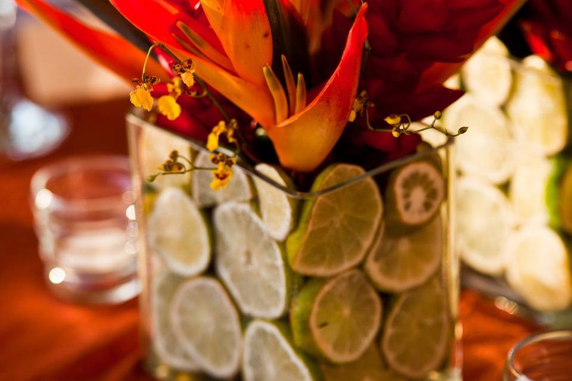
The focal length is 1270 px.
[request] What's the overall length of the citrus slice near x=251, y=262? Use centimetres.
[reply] I'd put the citrus slice near x=251, y=262 at 4.5 cm.
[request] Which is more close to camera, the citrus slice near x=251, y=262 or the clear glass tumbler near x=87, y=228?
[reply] Closer: the citrus slice
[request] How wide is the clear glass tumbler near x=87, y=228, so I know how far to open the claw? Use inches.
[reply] Somewhere near 1.9 in.
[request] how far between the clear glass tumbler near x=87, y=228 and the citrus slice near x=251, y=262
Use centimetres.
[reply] That's roughly 17.1 cm.
